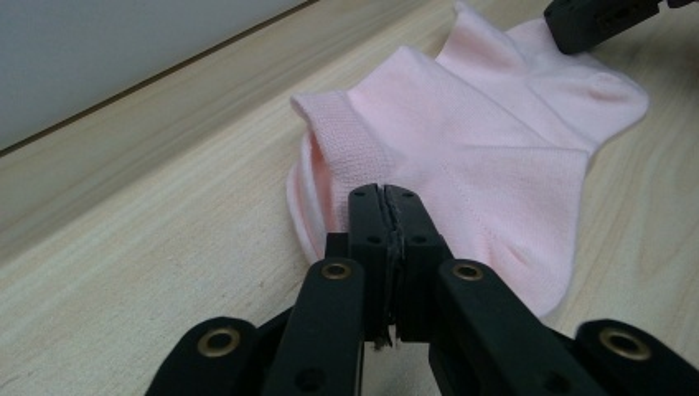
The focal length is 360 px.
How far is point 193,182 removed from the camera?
12.8 centimetres

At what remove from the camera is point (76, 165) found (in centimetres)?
12.8

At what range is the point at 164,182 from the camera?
12.7 centimetres

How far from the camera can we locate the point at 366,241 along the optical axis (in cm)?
7.0

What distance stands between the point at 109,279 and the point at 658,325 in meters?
0.170

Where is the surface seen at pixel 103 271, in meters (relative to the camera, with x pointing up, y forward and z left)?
(-0.022, 0.108, 0.075)

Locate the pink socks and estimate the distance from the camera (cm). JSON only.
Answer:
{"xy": [487, 165], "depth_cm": 11.1}

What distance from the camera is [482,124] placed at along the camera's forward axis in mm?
126

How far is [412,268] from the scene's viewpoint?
2.76 inches

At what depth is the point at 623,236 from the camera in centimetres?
12.9

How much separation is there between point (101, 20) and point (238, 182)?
0.234 feet

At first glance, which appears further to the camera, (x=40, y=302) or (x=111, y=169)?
(x=111, y=169)

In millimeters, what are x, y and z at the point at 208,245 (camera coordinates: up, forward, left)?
(-15, 115, 46)

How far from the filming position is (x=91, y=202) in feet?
0.395

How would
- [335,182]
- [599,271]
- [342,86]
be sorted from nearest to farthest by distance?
[335,182]
[599,271]
[342,86]

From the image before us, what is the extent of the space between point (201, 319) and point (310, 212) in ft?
0.145

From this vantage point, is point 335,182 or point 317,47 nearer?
point 335,182

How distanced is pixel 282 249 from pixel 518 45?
0.154m
